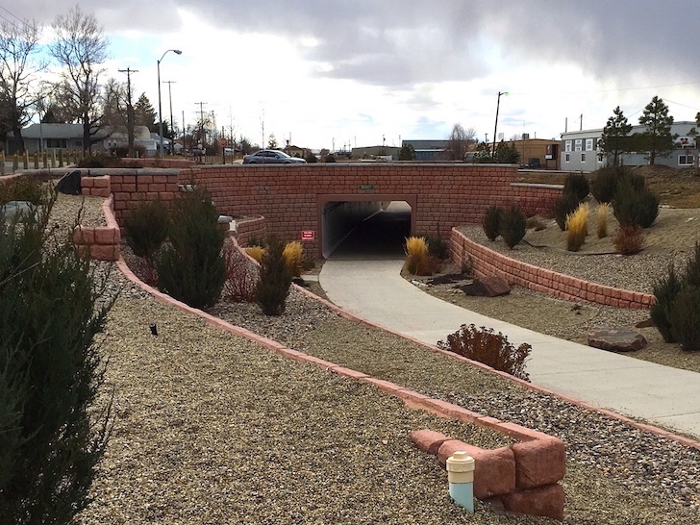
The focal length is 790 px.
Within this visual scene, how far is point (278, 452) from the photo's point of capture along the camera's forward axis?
16.7 feet

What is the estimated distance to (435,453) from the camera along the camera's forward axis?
5.22 metres

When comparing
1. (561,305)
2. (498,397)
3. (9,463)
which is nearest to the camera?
(9,463)

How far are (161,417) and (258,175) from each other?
30021mm

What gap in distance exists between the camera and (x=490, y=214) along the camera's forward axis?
2721 cm

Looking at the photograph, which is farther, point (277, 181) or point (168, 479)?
point (277, 181)

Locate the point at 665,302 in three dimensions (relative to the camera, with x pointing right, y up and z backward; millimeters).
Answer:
(5241, -662, -13087)

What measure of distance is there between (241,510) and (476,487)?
4.76 feet

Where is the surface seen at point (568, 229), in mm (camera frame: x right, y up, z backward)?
(6532, 991, -23566)

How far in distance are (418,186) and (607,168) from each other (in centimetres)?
1080

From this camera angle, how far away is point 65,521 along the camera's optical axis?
122 inches

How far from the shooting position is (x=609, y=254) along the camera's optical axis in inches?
810

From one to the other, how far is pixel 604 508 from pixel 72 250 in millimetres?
3879

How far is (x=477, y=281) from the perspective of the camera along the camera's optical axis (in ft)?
67.7

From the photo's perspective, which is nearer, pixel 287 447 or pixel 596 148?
pixel 287 447

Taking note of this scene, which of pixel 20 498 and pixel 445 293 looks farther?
pixel 445 293

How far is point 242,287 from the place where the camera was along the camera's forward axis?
13398 mm

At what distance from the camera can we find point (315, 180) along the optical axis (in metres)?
35.9

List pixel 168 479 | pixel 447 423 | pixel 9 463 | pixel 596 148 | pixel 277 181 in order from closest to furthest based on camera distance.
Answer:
1. pixel 9 463
2. pixel 168 479
3. pixel 447 423
4. pixel 277 181
5. pixel 596 148

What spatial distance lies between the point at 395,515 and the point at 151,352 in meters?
3.79

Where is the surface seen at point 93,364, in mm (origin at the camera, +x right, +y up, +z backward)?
(-1084, -433, -3346)

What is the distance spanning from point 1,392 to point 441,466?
10.1 feet

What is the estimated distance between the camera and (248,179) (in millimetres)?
34957
